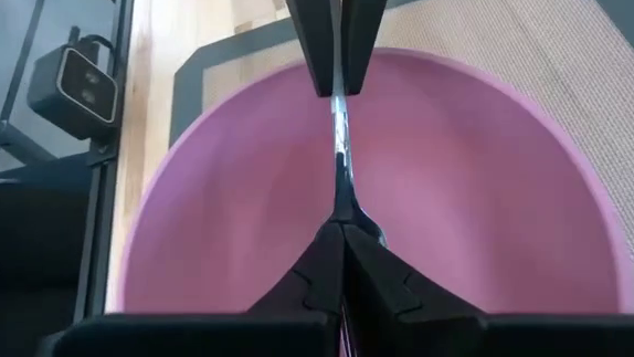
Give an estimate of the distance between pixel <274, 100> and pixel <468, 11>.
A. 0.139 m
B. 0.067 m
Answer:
A.
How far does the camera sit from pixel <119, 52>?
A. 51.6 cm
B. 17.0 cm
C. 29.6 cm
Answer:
C.
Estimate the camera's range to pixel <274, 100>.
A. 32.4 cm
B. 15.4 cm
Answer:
B.
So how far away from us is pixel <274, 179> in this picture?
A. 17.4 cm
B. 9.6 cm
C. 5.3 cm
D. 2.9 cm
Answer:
A.
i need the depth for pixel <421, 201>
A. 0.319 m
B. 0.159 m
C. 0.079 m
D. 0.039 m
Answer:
B.
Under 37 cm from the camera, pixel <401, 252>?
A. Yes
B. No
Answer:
A.
